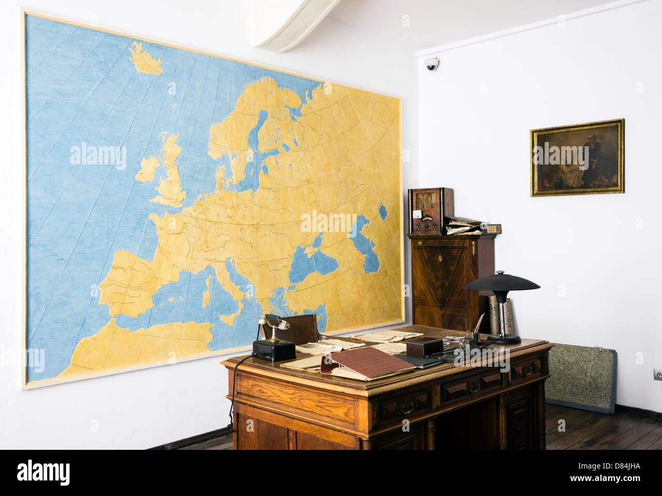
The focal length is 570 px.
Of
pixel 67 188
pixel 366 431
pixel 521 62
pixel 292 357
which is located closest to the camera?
pixel 366 431

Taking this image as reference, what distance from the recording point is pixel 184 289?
4.45m

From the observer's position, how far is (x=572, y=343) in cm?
562

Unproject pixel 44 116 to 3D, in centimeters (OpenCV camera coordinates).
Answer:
(-187, -86, 371)

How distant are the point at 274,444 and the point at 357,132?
12.3 feet

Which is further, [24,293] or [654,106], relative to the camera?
[654,106]

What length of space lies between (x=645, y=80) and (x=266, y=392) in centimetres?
446

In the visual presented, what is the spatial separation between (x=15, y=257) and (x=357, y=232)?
3259 mm

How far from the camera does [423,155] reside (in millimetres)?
6790

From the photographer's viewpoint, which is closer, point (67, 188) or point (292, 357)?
point (292, 357)

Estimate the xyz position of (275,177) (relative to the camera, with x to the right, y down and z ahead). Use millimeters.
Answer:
(-493, -630, 5096)

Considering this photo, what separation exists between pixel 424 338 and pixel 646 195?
10.1 feet

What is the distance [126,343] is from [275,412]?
5.63ft

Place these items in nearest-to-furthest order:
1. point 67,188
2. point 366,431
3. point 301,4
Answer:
point 366,431, point 67,188, point 301,4

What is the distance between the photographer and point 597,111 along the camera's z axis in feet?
17.8

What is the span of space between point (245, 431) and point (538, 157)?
165 inches

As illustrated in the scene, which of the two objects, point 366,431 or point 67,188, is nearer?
point 366,431

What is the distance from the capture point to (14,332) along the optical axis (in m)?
3.61

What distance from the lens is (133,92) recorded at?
4146 millimetres

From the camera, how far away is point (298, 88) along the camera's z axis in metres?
5.31

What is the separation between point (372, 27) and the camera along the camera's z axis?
5.93 m

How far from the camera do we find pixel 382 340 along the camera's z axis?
11.9 ft
